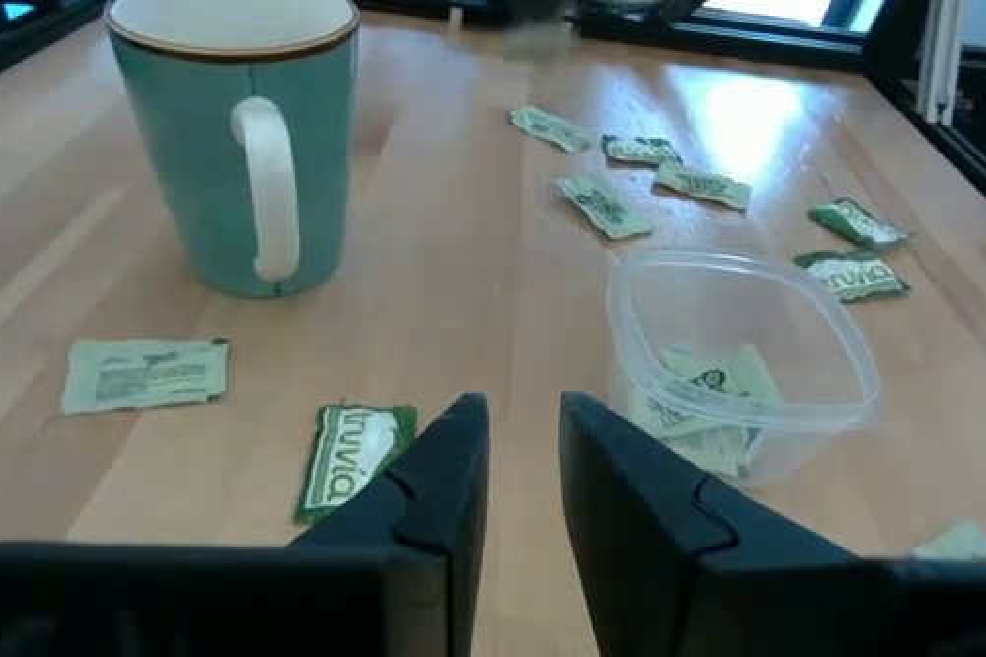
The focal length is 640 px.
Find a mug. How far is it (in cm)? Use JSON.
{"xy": [233, 43], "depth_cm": 22.0}
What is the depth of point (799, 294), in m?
0.251
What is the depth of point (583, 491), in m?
0.087
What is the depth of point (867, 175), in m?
0.453
